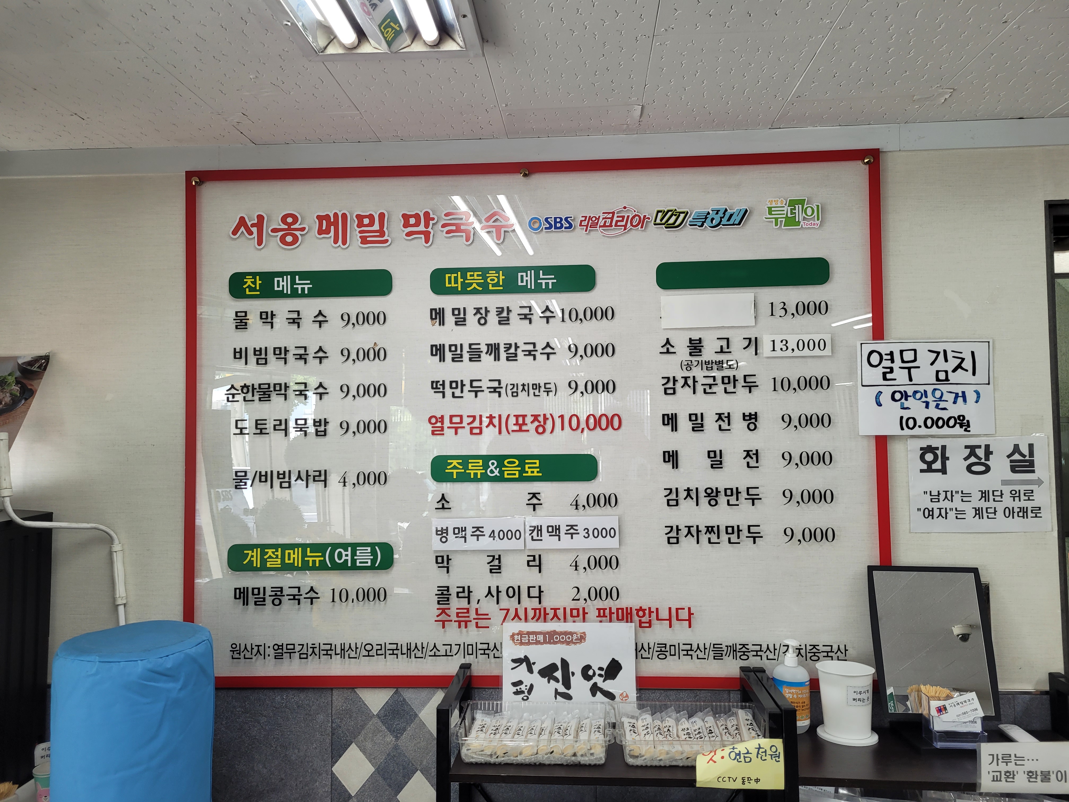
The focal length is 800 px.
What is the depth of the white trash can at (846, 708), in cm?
171.9
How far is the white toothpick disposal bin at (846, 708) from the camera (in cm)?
171.9
